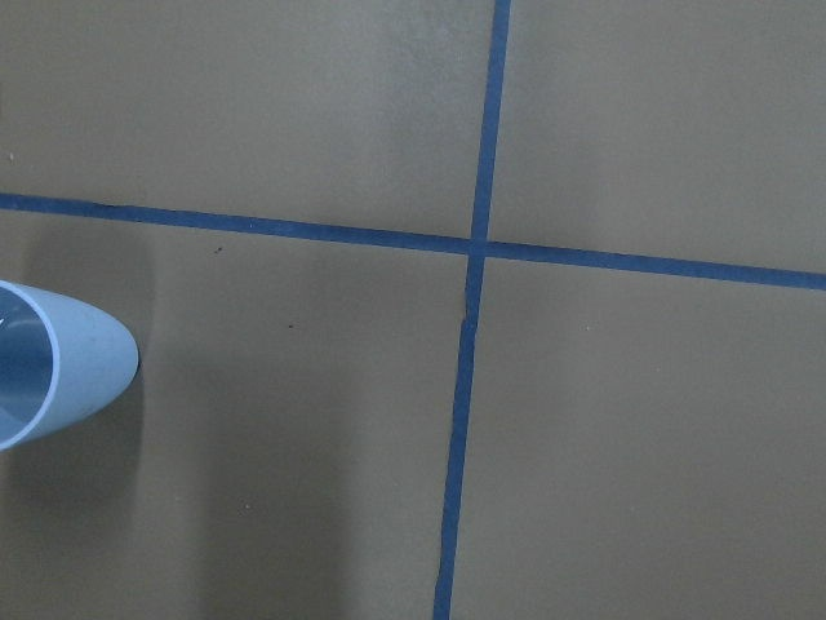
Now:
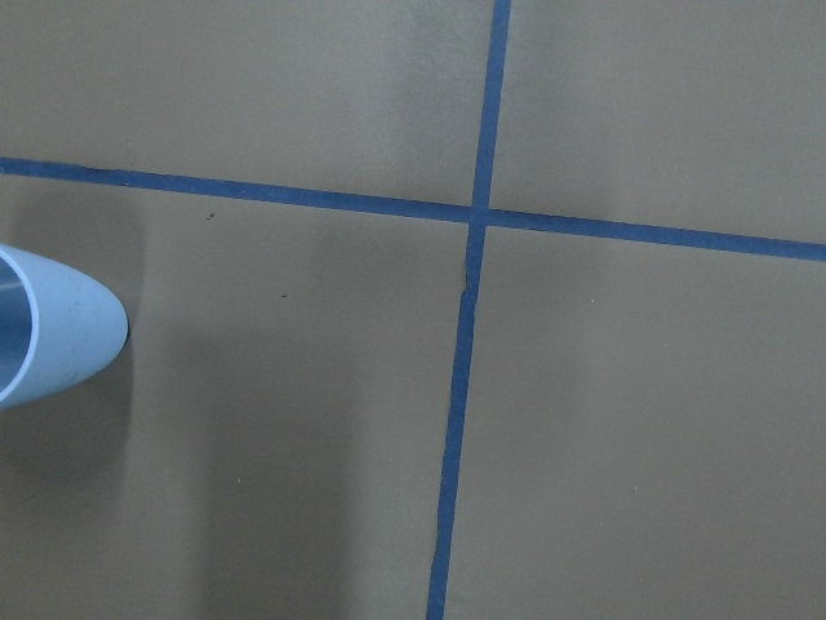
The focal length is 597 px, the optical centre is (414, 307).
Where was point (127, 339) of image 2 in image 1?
[137, 370]
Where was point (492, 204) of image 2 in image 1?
[490, 236]
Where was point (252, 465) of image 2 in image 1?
[259, 492]
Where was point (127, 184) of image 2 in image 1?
[137, 219]
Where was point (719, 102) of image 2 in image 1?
[706, 137]
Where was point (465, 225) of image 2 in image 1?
[464, 257]
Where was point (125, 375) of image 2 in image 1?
[136, 404]
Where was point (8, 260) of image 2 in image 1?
[26, 298]
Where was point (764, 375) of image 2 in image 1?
[755, 399]
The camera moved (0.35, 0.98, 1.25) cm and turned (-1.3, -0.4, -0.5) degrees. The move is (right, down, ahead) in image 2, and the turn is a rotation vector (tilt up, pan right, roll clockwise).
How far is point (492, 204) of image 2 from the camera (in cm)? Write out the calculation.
In image 1: (490, 236)
Lens distortion: small
Without the rotation = (490, 236) rotated by (1.3, 0.4, 0.5) degrees = (495, 223)
Disparity in y = 223 - 204 = 19 px
Pixels from centre = 223 - 307 = -84 px
Depth = (focal length * move down - pixels from centre * move ahead) / disparity = (597 * 0.98 - (-84) * 1.25) / 19 = (585.06 - (-105)) / 19 = 690.06 / 19 = 36.3 cm
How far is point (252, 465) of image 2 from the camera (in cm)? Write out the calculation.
In image 1: (259, 492)
Lens distortion: small
Without the rotation = (259, 492) rotated by (1.3, 0.4, 0.5) degrees = (263, 476)
Disparity in x = 263 - 252 = 11 px
Pixels from centre = 263 - 414 = -151 px
Depth = (focal length * move right - pixels from centre * move ahead) / disparity = (597 * 0.35 - (-151) * 1.25) / 11 = (208.95 - (-188.75)) / 11 = 397.7 / 11 = 36.2 cm
